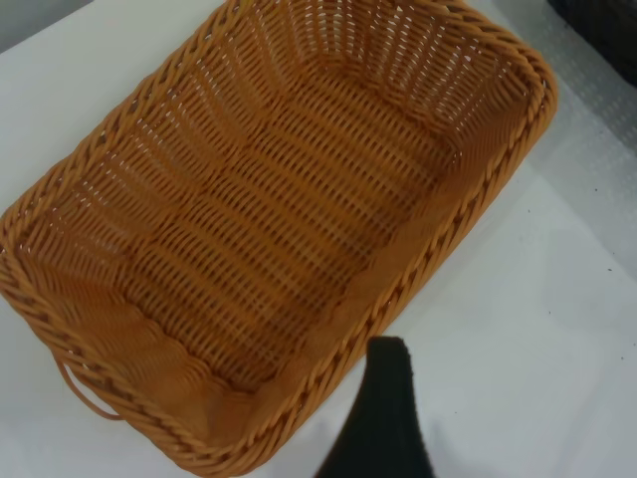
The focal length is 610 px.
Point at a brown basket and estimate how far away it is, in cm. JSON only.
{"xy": [211, 259], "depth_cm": 41.7}
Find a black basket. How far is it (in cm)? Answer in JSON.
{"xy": [607, 22], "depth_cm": 43.6}
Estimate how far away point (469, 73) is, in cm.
39.6
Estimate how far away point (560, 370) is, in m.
0.404
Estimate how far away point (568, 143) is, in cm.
45.1
